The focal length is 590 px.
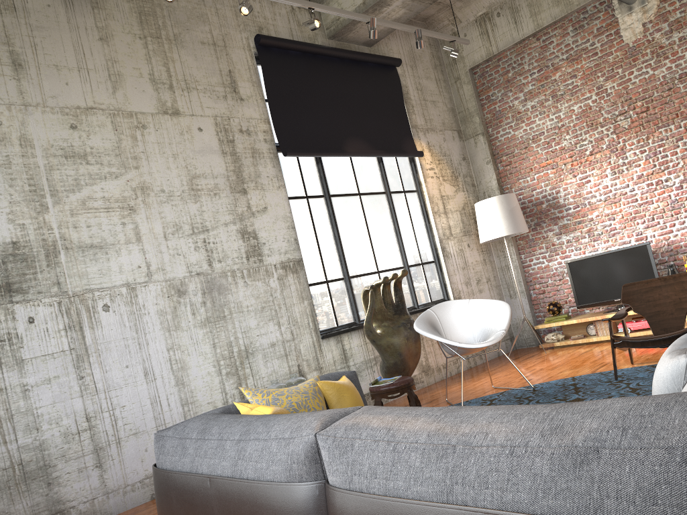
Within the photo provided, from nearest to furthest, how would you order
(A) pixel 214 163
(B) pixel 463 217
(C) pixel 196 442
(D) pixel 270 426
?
(D) pixel 270 426 → (C) pixel 196 442 → (A) pixel 214 163 → (B) pixel 463 217

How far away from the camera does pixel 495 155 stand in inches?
358

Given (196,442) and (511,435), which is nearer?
(511,435)

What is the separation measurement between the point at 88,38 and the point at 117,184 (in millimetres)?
1410

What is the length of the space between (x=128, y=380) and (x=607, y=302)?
600 centimetres

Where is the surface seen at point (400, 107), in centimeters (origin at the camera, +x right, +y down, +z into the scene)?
(80, -239, 840)

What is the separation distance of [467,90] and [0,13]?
6.39 m

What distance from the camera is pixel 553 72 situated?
828 centimetres

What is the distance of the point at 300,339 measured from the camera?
6.46m

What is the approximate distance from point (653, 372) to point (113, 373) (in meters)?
4.76

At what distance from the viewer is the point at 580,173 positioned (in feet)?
26.9

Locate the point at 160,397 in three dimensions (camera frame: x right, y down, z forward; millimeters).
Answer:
(-1634, 1079, 5315)

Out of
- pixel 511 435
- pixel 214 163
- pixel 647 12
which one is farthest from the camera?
pixel 647 12

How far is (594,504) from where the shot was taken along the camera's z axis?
1.21m

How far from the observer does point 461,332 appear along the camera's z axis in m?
6.33

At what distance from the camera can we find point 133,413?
5.13m

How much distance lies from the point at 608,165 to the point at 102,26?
248 inches

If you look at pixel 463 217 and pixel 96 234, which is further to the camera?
pixel 463 217

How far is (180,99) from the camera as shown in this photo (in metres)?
6.07

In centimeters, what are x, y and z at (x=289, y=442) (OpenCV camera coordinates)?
(-19, 58, 209)

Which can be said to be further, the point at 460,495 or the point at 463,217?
the point at 463,217

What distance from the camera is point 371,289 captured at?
6.47 meters

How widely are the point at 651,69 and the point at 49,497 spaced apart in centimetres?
795
